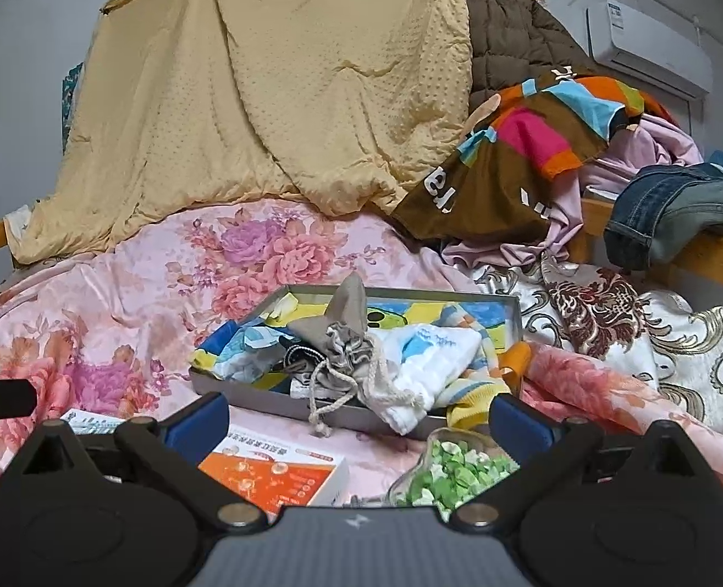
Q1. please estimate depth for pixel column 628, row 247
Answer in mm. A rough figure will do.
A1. 429

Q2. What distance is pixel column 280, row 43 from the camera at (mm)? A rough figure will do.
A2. 1022

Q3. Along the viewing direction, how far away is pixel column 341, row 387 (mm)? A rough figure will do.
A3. 381

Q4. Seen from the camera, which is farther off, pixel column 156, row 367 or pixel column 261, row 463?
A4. pixel column 156, row 367

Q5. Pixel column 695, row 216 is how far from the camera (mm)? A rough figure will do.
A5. 347

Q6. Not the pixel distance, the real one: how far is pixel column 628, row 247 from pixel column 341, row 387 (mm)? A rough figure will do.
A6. 386

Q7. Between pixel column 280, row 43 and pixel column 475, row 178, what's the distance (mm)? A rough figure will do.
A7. 764

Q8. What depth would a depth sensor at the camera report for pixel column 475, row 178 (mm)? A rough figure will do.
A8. 697

